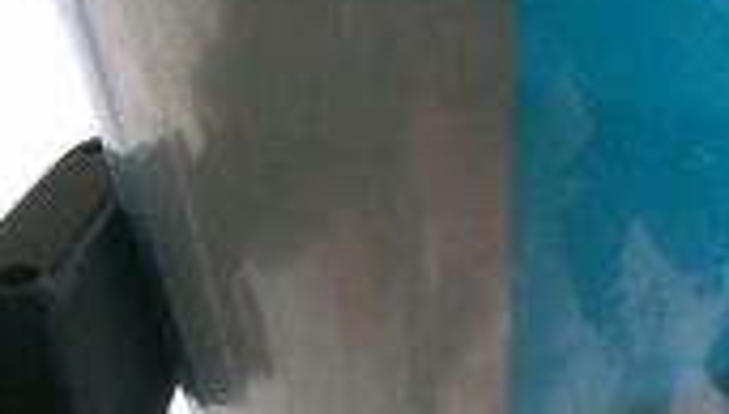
Let me check the distance from the spot at (2,155) to the tube at (471,296). No need to be exact.

28 centimeters

Let me check the distance from the spot at (181,352) to the spot at (505,322). No need to be exact.

4 centimeters

Let me check the distance from the spot at (505,236) to the spot at (240,386). No need to be exact.

3 centimeters

Let me check the distance from the spot at (330,19) to the spot at (581,326). No need to be exact.

3 centimeters

Out of the tube at (471,296) and the spot at (181,352), which is closer in?

the tube at (471,296)

Tell me the distance between the camera and the spot at (330,19). No need to be exact.

6 centimeters

